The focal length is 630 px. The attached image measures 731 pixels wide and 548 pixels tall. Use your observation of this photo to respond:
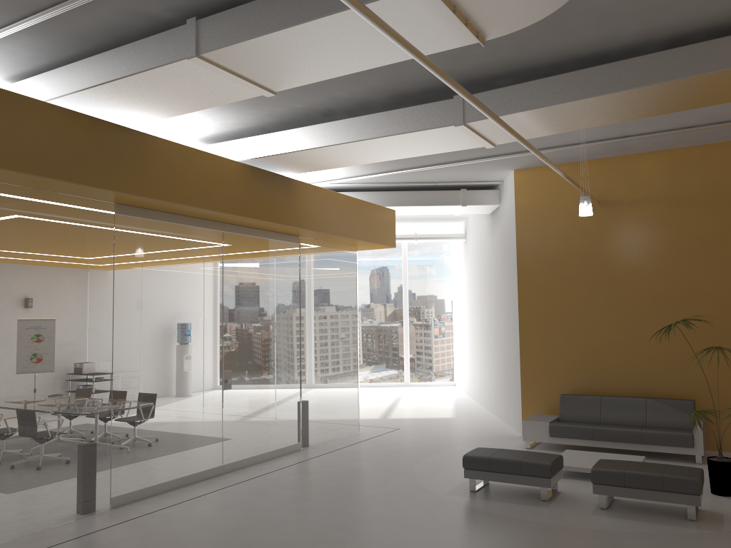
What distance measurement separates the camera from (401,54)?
5.14 metres

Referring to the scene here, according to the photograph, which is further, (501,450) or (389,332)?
(389,332)

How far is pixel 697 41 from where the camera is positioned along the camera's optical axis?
232 inches

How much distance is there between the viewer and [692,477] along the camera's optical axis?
606 centimetres

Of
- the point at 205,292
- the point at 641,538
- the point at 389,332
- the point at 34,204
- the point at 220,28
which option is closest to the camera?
the point at 220,28

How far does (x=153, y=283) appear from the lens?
290 inches

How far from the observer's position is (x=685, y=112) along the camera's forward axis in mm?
7939

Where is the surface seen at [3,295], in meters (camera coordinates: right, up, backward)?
(-3.34, -0.19, -5.85)

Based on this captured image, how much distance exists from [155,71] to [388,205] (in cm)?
698

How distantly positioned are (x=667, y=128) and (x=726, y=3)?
364 cm

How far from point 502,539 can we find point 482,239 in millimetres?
9017

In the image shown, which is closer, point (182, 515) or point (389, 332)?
point (182, 515)

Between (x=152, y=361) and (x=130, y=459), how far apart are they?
42.9 inches

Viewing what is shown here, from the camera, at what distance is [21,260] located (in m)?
6.00

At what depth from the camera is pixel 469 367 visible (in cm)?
1599

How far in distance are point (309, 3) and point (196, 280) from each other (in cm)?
433

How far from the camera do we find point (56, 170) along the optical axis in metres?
5.83

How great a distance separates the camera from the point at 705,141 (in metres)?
9.28

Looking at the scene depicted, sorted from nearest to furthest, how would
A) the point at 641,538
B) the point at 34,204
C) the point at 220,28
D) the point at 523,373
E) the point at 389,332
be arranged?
the point at 220,28
the point at 641,538
the point at 34,204
the point at 523,373
the point at 389,332

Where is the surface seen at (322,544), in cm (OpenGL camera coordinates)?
(-38, -237, -556)

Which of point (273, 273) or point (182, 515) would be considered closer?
point (182, 515)

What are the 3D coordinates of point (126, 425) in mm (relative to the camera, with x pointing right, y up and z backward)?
(-2623, -1666, -6954)

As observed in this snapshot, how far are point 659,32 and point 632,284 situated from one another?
4.97m
